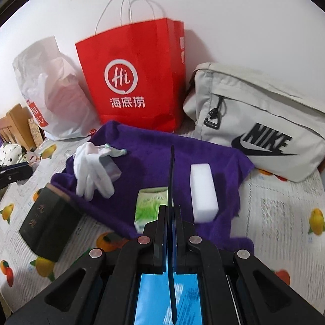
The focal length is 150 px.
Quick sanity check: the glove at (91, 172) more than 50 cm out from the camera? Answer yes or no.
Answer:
No
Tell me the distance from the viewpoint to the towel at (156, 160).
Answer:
32.0 cm
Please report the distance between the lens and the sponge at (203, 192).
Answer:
20.2 cm
